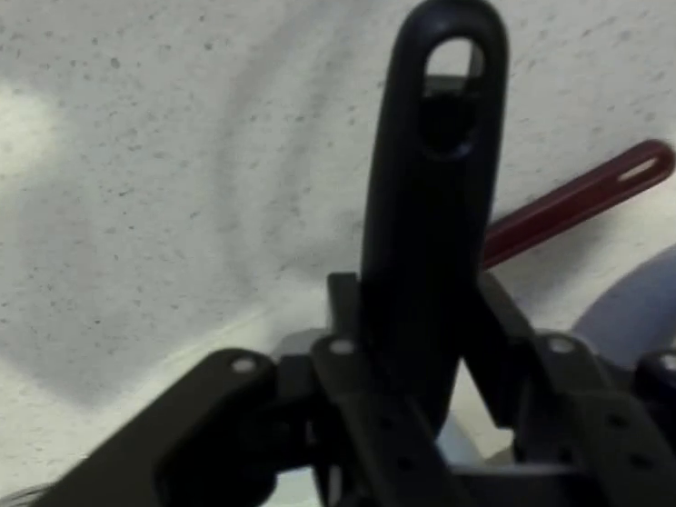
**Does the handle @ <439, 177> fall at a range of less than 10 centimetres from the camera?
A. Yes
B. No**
B

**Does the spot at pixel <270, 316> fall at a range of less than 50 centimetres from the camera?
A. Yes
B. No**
A

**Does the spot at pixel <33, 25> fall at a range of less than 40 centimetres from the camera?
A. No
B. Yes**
B

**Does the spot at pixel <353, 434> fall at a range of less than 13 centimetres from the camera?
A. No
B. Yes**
B

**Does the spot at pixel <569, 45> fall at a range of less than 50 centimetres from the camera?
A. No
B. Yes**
B

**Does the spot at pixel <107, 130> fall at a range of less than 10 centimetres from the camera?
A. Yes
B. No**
B

